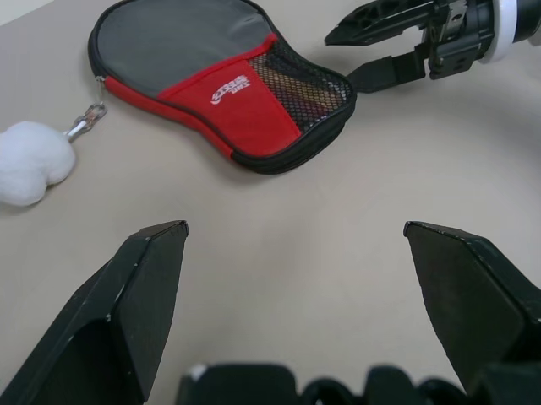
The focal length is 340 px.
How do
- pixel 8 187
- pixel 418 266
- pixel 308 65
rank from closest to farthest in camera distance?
1. pixel 418 266
2. pixel 8 187
3. pixel 308 65

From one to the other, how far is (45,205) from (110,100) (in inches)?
4.03

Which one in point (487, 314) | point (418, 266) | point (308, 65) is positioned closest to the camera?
point (487, 314)

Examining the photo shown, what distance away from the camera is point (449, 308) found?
3.12 inches

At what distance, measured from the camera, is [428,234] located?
0.091 m

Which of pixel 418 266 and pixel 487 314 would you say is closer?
pixel 487 314

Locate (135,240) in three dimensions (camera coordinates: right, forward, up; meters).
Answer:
(-0.031, 0.076, -0.008)

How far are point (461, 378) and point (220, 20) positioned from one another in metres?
0.328

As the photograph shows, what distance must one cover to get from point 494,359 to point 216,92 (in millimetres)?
243

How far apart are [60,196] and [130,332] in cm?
20.9

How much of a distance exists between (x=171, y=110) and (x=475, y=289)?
0.781 feet

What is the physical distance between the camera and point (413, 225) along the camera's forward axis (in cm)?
10.1

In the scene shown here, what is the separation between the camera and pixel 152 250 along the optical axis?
0.242ft

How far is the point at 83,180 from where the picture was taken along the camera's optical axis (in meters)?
0.237

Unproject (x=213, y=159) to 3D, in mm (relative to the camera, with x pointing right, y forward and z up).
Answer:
(-43, 251, 33)

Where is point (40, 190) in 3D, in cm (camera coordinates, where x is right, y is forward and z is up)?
(-15.0, 21.4, 0.9)

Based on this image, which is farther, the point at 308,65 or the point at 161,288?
the point at 308,65

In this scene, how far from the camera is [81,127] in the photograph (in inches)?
10.07

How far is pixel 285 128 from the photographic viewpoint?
23.7 cm

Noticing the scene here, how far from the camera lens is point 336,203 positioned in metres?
0.238

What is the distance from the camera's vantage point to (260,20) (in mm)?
308

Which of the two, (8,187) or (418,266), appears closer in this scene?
(418,266)
